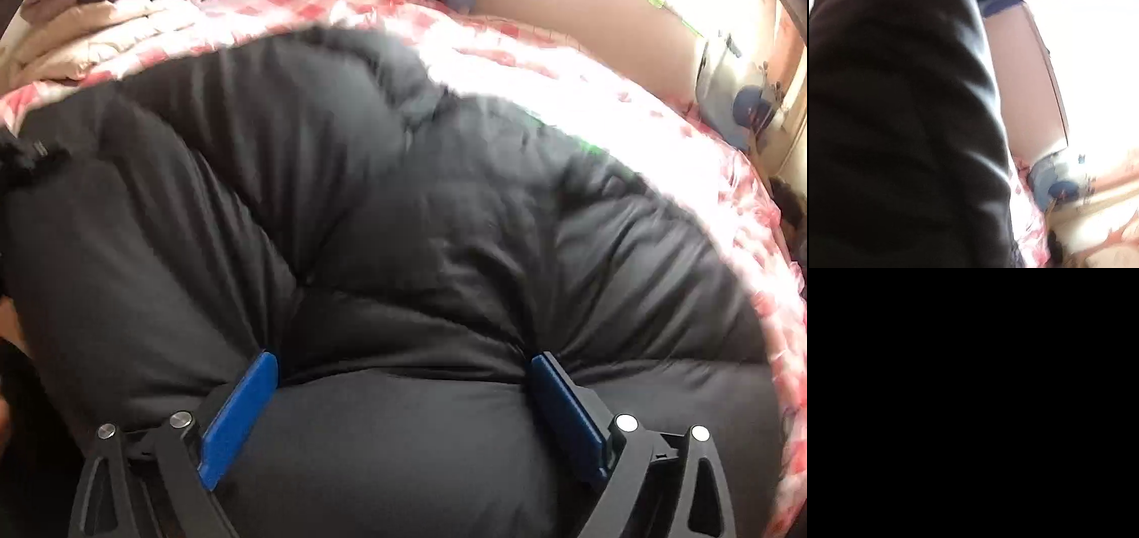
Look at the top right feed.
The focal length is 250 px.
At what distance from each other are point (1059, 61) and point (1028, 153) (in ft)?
1.870

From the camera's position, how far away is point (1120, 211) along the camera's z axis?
5.447ft

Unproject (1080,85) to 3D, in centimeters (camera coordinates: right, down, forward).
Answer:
(61.7, -29.0, 134.4)

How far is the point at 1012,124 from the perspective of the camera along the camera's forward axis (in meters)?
1.388

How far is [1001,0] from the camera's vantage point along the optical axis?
971 millimetres

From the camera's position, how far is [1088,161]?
1418 millimetres

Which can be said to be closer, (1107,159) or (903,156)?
(903,156)

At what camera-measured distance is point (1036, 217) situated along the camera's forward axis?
1054mm

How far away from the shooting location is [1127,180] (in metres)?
1.492

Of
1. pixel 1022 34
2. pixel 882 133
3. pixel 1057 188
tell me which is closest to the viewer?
pixel 882 133

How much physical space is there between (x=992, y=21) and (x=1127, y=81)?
0.905 m

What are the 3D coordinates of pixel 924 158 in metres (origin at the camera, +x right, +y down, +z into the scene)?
(-0.011, 0.006, 0.056)

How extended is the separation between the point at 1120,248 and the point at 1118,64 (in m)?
1.201

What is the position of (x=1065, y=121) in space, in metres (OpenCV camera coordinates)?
(0.531, -0.084, 1.406)

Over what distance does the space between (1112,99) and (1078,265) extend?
97.4 centimetres

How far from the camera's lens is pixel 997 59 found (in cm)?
120.0

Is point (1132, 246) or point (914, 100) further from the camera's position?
point (1132, 246)

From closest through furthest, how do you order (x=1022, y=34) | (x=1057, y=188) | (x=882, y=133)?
(x=882, y=133) < (x=1022, y=34) < (x=1057, y=188)

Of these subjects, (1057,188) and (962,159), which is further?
(1057,188)

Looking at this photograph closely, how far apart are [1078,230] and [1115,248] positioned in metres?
0.337

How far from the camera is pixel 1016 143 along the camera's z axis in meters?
1.450

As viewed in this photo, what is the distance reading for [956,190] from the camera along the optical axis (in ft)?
0.190

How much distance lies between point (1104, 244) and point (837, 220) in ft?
6.320
